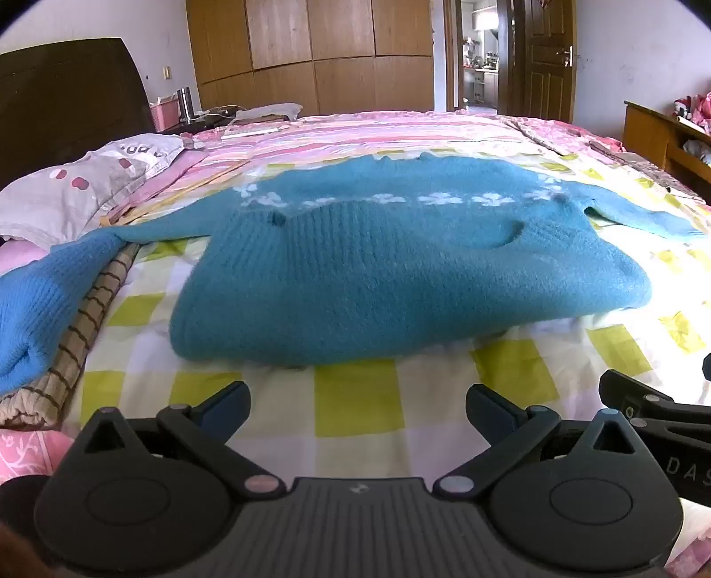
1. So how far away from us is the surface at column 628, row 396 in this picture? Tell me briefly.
4.4 inches.
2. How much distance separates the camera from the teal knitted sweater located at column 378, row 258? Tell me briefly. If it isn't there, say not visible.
Somewhere near 7.8 inches.
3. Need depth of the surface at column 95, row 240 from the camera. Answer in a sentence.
I'd say 11.1 inches.
